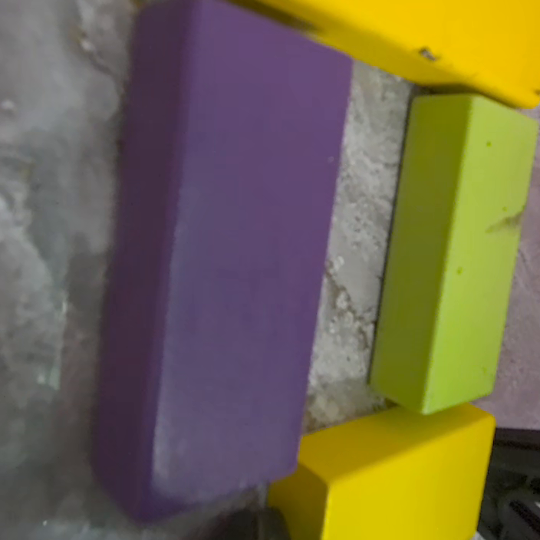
- How long is the lime green block located at 470,141 from one end to the other (cm)? Digits only.
= 5.9
- Which sits further from the lens, the lime green block located at 470,141 or the purple block located at 240,93?
= lime green block
- distance the purple block located at 240,93 and the lime green block located at 470,141
Use cm. Digits only.
= 5.6
